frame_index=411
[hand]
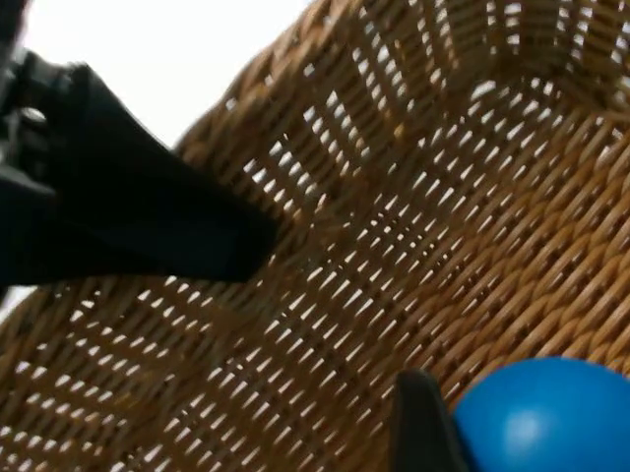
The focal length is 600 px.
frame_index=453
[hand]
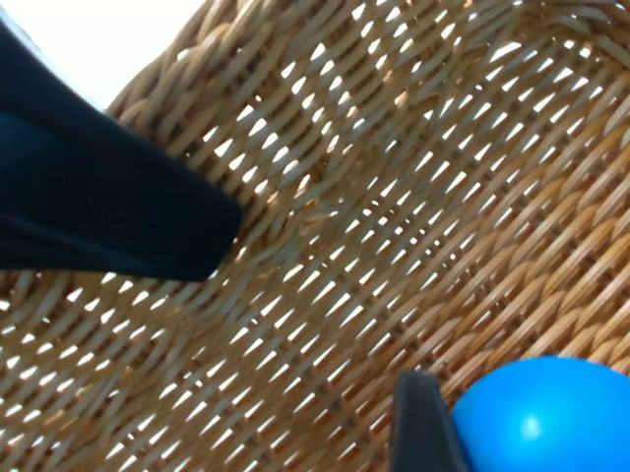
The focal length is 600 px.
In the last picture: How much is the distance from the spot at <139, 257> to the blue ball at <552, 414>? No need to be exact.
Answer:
9 centimeters
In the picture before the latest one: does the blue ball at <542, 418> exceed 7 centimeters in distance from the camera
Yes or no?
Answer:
yes
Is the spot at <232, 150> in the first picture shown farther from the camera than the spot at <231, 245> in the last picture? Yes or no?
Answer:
yes
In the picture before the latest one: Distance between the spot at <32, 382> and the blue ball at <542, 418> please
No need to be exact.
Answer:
15 centimeters
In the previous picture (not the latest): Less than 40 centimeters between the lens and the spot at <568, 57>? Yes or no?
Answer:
yes
